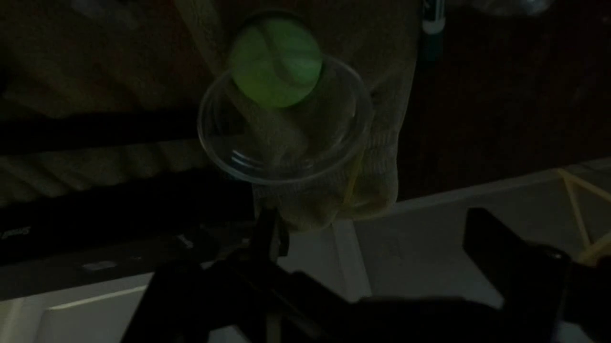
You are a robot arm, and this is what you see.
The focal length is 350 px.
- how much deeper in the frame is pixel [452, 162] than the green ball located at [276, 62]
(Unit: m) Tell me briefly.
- Roughly 0.223 meters farther from the camera.
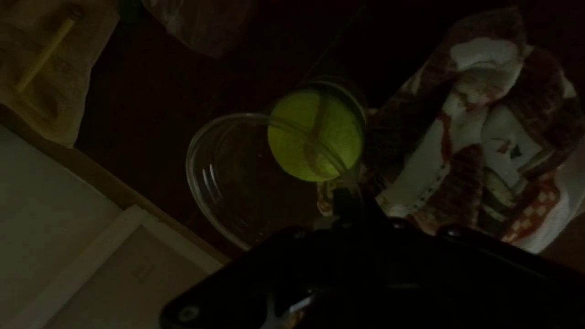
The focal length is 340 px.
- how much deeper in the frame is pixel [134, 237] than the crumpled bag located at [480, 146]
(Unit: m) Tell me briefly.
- Roughly 1.531 meters farther from the camera.
